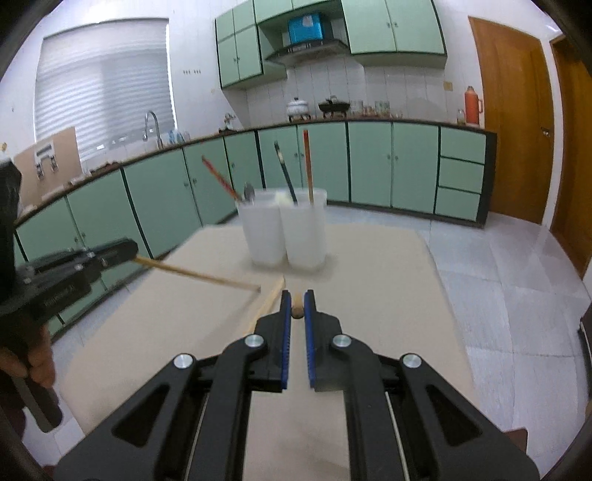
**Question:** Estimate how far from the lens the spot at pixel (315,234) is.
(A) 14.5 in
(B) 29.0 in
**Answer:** (A) 14.5 in

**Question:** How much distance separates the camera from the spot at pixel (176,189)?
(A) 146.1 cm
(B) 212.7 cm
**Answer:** (A) 146.1 cm

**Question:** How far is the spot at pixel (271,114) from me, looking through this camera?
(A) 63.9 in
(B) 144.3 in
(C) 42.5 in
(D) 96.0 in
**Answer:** (D) 96.0 in

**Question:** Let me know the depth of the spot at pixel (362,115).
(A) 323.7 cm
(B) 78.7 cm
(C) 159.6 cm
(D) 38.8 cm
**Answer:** (C) 159.6 cm

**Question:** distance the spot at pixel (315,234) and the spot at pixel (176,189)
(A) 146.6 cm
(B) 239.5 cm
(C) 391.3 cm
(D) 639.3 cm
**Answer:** (A) 146.6 cm

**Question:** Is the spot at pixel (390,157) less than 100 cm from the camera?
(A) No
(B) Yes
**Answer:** (A) No

